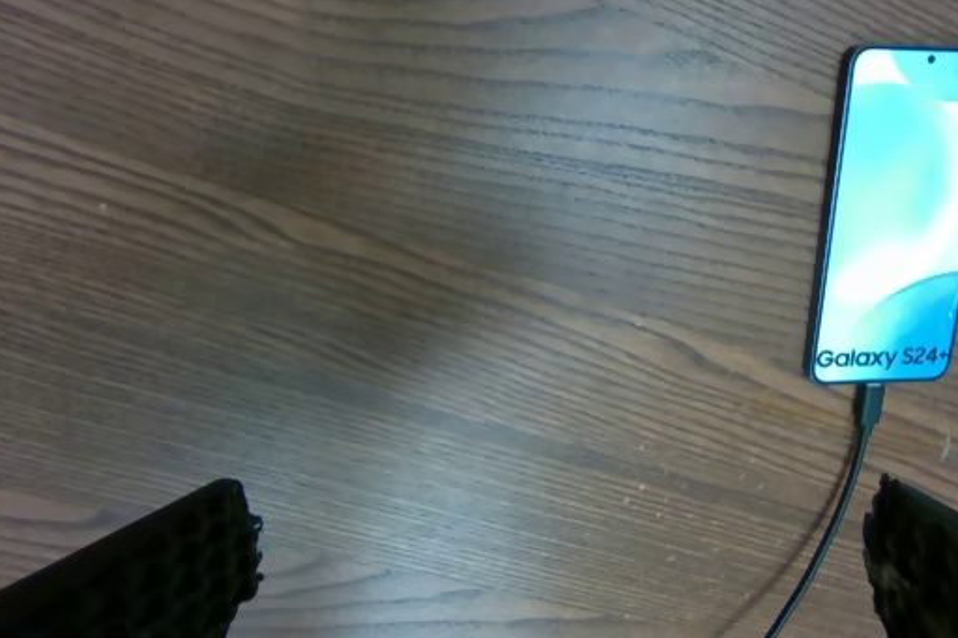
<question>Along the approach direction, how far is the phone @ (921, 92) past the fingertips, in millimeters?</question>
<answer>212 millimeters forward.</answer>
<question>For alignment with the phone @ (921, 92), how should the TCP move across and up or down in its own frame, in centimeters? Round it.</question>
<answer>You'd move 17 centimeters right and 4 centimeters up.</answer>
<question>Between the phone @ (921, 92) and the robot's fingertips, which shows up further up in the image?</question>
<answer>The phone @ (921, 92) is further up in the image.</answer>
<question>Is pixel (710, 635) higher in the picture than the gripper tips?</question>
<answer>No.</answer>
